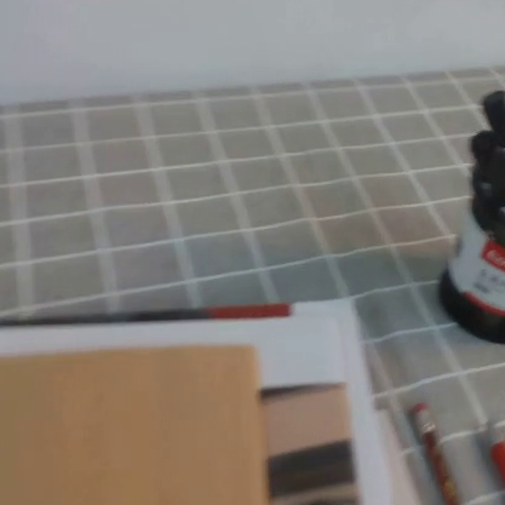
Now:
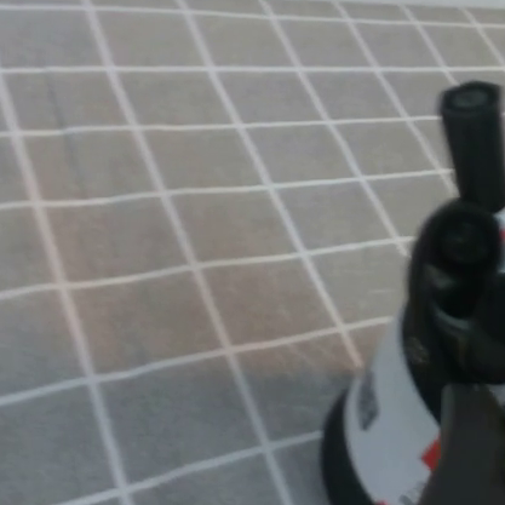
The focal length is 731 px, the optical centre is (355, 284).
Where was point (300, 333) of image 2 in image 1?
[428, 239]
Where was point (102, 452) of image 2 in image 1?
[336, 283]
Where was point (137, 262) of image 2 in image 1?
[344, 209]
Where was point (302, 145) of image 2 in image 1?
[428, 150]
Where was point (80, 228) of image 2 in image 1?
[315, 195]
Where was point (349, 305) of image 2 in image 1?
[455, 227]
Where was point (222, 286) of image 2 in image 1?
[386, 218]
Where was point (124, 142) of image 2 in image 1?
[334, 155]
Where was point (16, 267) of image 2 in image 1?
[289, 211]
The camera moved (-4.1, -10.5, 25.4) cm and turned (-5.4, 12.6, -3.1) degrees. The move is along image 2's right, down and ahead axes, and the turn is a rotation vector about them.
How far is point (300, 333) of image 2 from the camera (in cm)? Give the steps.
Match in image 1: (428, 239)
Lens distortion: small
Without the rotation = (428, 239) rotated by (5.4, -12.6, 3.1) degrees = (271, 169)
Disparity in y = 169 − 333 = -164 px
Pixels from centre = 169 − 284 = -115 px
Depth = (focal length × move down − pixels from centre × move ahead) ÷ disparity = (731 × (-10.5) − (-115) × 25.4) ÷ (-164) = (-7675.5 − (-2921)) ÷ (-164) = -4754.5 ÷ (-164) = 29.0 cm
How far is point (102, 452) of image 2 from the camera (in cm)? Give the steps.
Match in image 1: (336, 283)
Lens distortion: small
Without the rotation = (336, 283) rotated by (5.4, -12.6, 3.1) degrees = (173, 207)
Disparity in y = 207 − 452 = -245 px
Pixels from centre = 207 − 284 = -77 px
Depth = (focal length × move down − pixels from centre × move ahead) ÷ disparity = (731 × (-10.5) − (-77) × 25.4) ÷ (-245) = (-7675.5 − (-1955.8)) ÷ (-245) = -5719.7 ÷ (-245) = 23.3 cm
